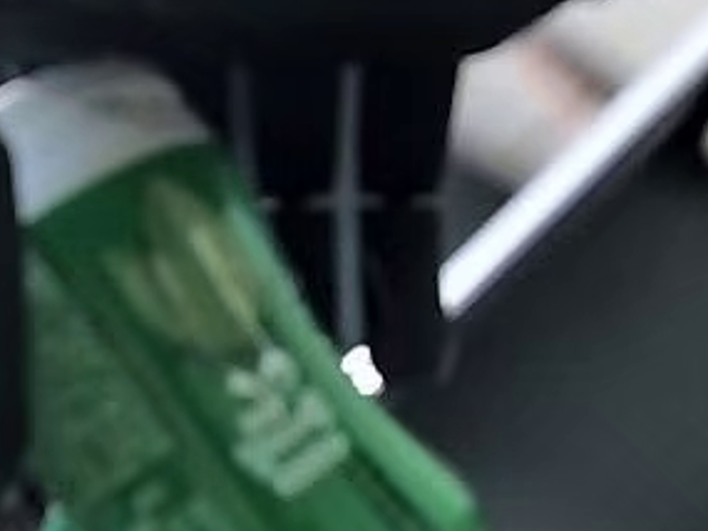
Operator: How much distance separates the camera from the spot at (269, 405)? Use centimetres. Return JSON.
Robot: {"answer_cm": 8.5}
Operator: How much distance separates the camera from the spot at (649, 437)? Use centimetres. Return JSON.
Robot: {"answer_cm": 67.1}
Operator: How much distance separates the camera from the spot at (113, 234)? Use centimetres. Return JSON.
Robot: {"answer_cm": 8.0}
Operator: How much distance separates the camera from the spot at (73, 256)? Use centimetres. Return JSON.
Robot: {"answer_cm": 7.9}
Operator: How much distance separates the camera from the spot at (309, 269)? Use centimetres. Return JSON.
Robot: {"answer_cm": 11.7}
